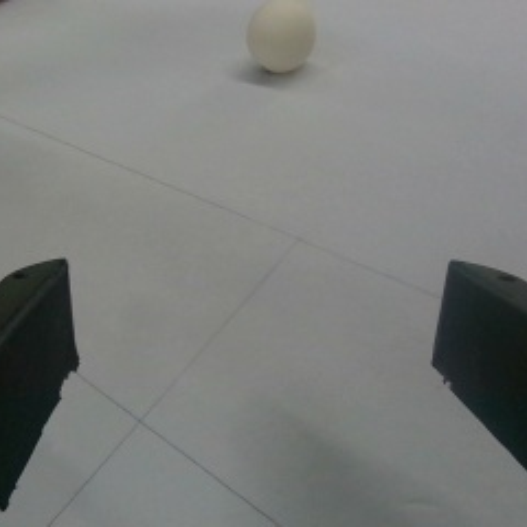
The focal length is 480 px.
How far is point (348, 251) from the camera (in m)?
0.183
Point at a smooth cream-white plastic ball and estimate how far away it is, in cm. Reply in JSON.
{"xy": [279, 34], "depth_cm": 26.2}
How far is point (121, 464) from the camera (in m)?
0.135
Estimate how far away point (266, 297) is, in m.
0.172
